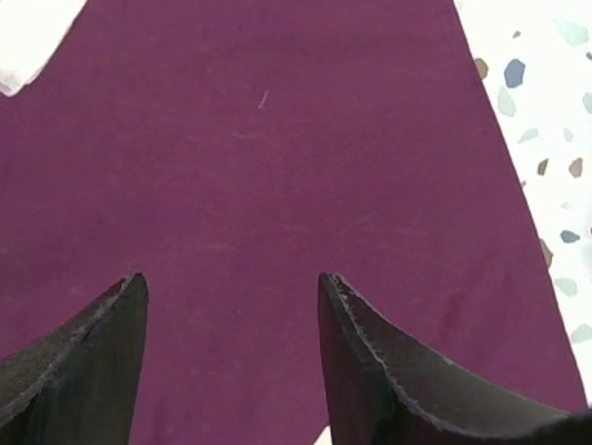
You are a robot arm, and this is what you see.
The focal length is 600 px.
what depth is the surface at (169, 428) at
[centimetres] 29.4 cm
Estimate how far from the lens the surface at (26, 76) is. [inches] 10.3 in
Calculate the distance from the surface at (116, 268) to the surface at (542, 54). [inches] 9.8 in
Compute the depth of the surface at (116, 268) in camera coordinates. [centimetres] 28.1 cm
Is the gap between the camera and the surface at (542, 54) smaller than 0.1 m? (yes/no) no
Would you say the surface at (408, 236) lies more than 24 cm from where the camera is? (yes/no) yes
